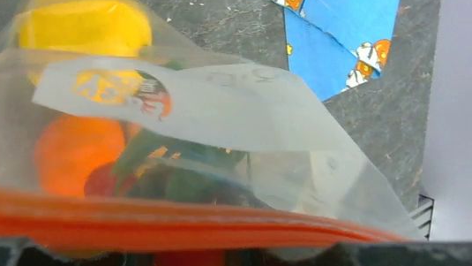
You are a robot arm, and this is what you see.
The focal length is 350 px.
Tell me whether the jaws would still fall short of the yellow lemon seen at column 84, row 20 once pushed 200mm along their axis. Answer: Nope.
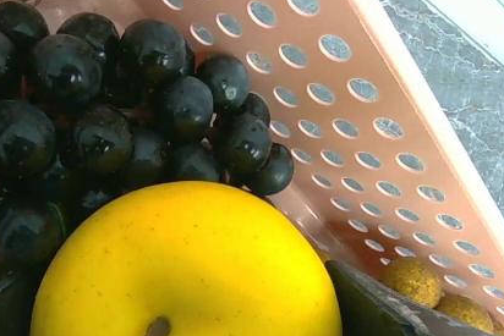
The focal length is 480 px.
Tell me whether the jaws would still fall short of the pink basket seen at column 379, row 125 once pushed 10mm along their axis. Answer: Yep.
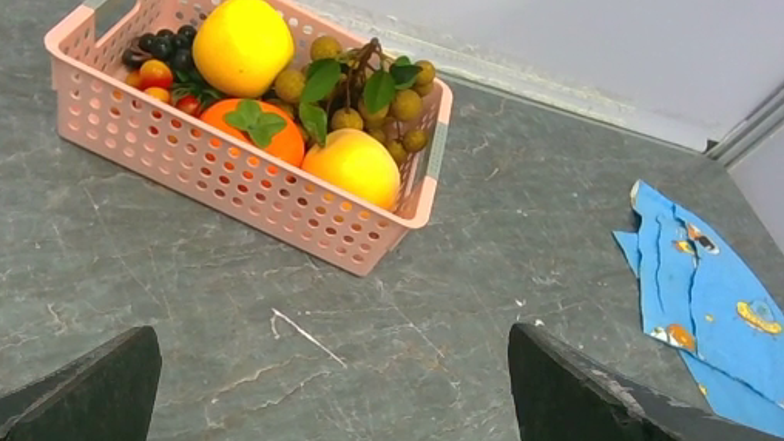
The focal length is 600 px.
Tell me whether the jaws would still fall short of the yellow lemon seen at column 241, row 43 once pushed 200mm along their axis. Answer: Yep.
